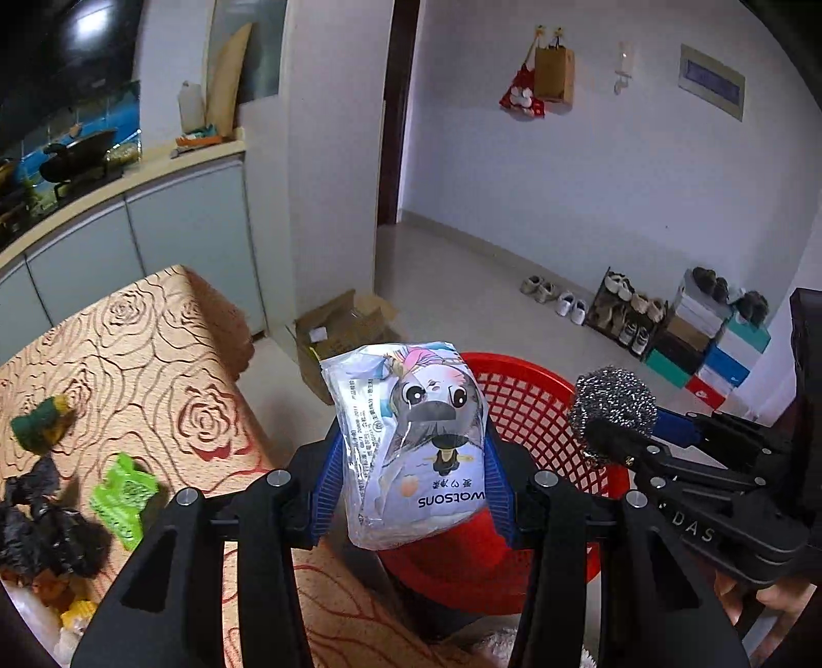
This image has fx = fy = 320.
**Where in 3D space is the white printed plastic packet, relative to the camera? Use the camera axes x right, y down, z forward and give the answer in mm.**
[1, 21, 99]

